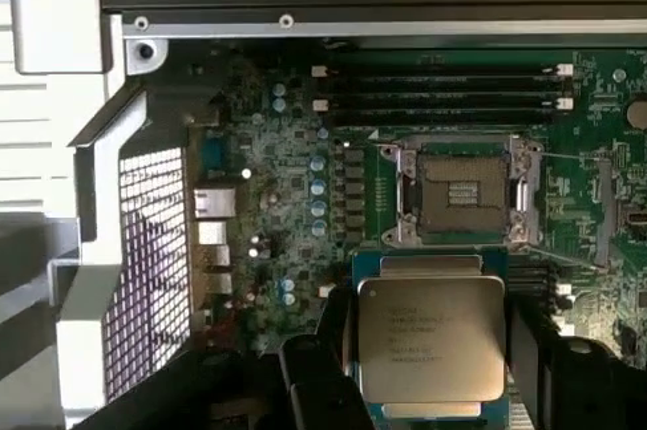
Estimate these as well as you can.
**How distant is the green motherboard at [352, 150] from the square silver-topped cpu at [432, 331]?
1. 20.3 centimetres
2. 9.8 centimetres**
1

